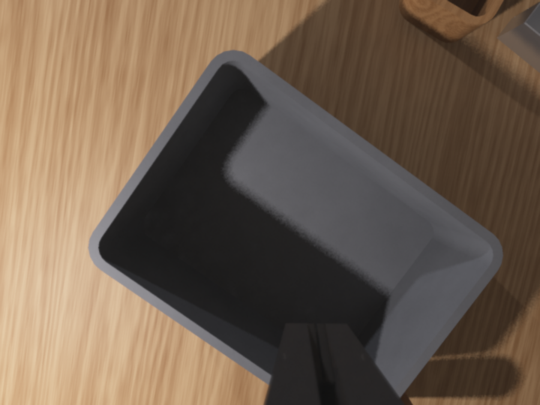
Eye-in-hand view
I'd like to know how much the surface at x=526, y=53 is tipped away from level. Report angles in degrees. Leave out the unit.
90

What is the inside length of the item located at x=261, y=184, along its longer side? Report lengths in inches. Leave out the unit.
7.9

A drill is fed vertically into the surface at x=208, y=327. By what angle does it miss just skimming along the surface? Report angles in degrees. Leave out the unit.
1

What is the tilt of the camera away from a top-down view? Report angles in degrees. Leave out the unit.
5

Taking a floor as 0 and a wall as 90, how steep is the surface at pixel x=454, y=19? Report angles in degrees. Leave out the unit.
90

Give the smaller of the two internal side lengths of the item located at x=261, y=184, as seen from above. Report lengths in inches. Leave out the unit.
5.7

